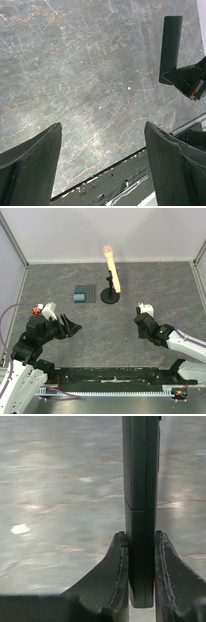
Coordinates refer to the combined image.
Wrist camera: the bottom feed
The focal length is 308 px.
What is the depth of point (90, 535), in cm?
20.2
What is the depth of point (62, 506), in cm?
19.9
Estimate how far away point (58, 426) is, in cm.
19.0
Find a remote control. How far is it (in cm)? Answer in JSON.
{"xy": [141, 439], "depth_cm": 9.9}
